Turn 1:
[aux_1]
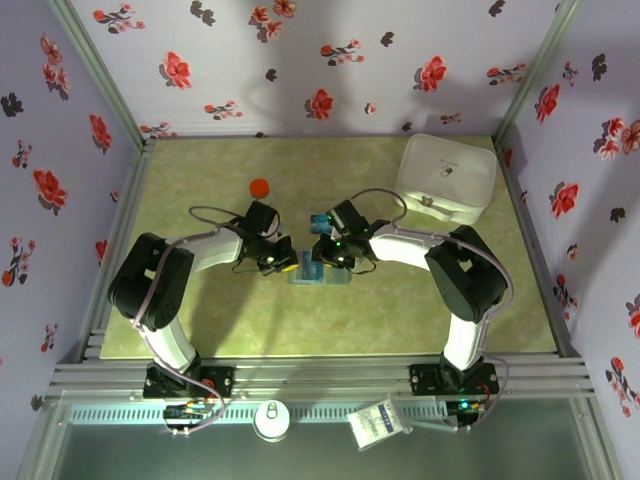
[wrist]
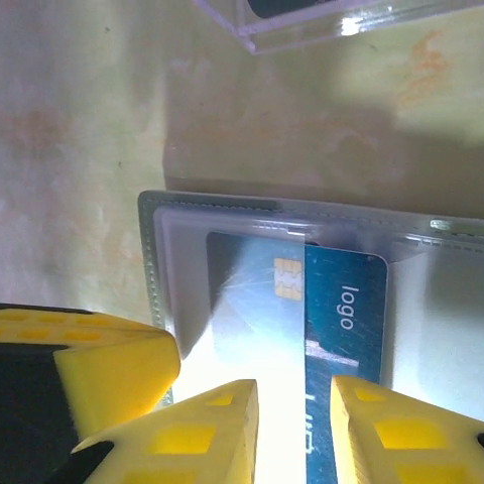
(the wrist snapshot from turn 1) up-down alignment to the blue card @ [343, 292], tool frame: up 2 centimeters
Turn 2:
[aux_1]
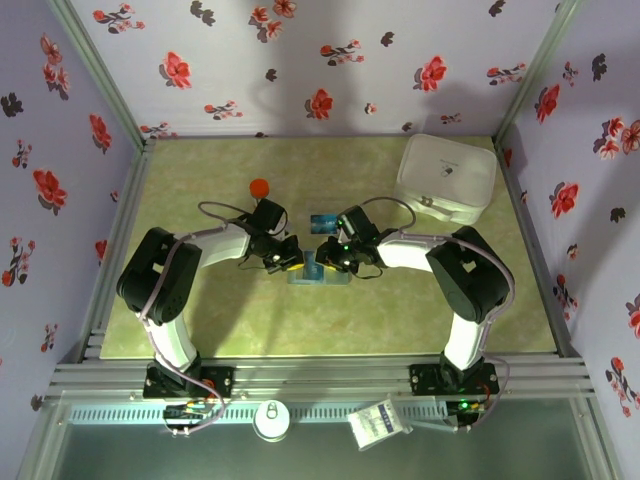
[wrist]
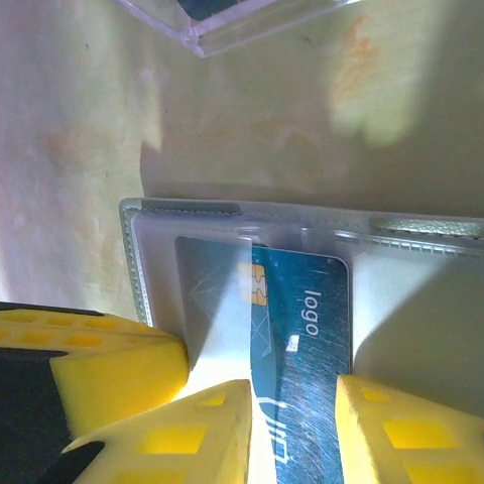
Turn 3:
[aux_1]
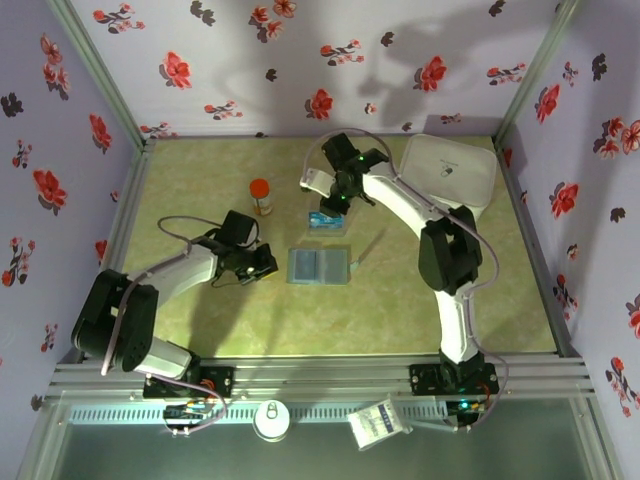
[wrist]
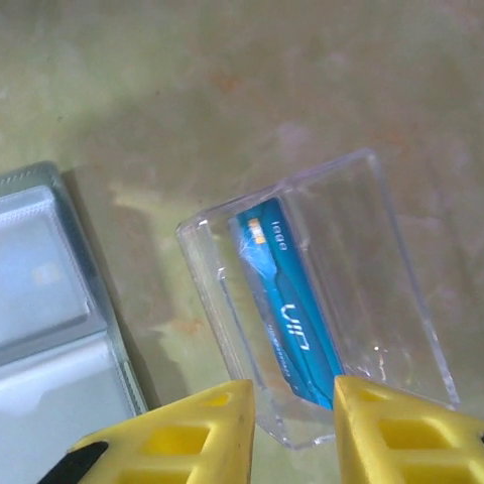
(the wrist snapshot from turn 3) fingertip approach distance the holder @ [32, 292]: 8 centimeters
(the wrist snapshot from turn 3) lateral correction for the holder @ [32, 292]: left
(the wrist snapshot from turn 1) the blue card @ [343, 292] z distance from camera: 10 centimeters
